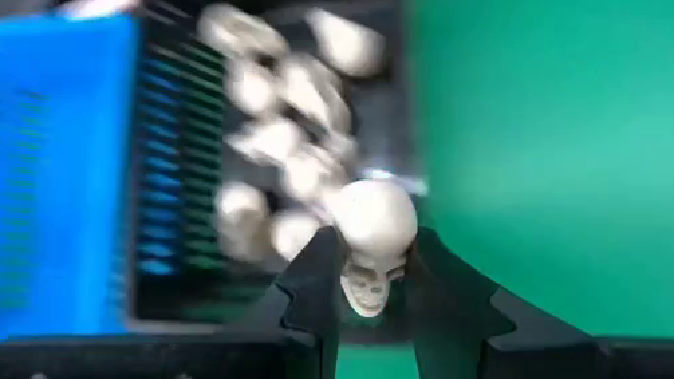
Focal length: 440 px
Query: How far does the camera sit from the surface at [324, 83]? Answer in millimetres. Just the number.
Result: 176
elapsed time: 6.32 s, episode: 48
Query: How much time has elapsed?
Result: 6.32 s
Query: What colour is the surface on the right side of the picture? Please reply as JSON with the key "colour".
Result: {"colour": "green"}
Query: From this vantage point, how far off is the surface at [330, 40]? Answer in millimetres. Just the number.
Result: 182
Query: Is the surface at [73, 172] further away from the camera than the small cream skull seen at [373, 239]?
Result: yes
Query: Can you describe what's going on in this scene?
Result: A black two-fingered gripper has a small off-white skull at its fingertips, above a dark slatted bin holding more pale objects that look blurry. A blue bin is on the left, and a plain green surface fills the right.
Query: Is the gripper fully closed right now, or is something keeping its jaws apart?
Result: The jaws are partly open, with an object between their tips.
